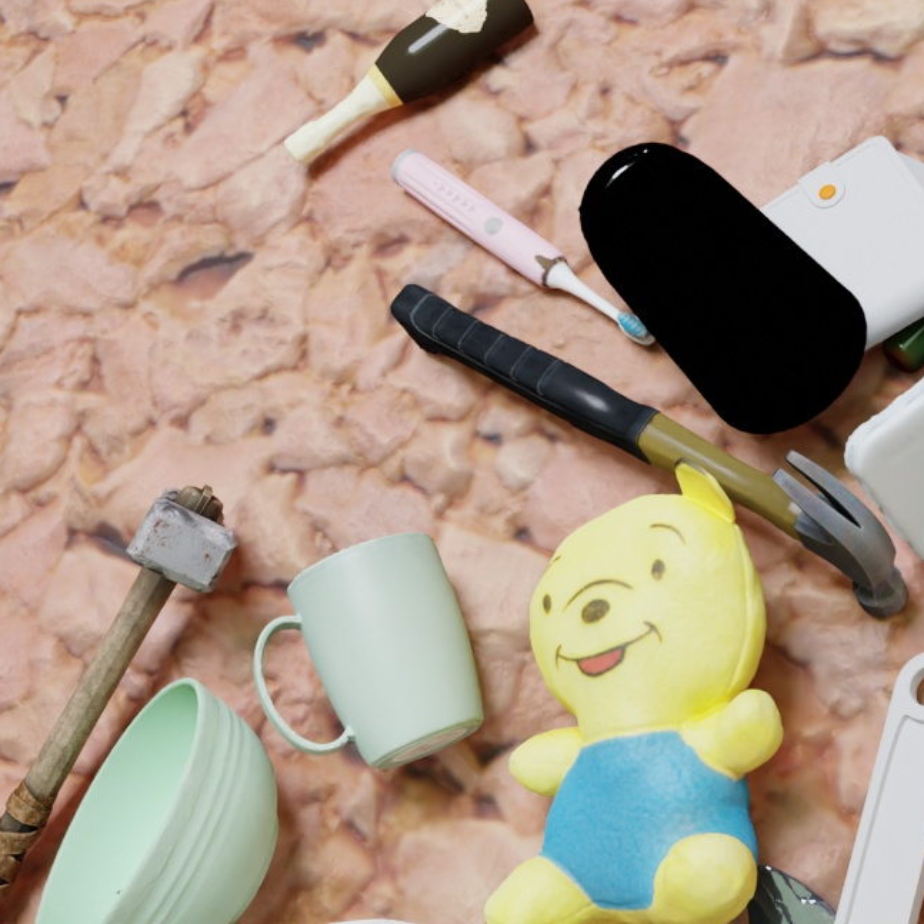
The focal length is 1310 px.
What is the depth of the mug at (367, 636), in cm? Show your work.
Opposite edges: (328, 556), (398, 766)
Real span across the view ≈ 11.5 cm
Apparent span = √((398 − 328)² + (766 − 556)²) = 221 px
Distance from the camera = focal length × real span / apparent span = 1310 × 11.5 / 221 = 68.2 cm
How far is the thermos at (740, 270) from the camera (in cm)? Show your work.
Opposite edges: (598, 168), (834, 402)
Real span across the view ≈ 17.6 cm
Apparent span = √((834 − 598)² + (402 − 168)²) = 332 px
Distance from the camera = focal length × real span / apparent span = 1310 × 17.6 / 332 = 69.4 cm
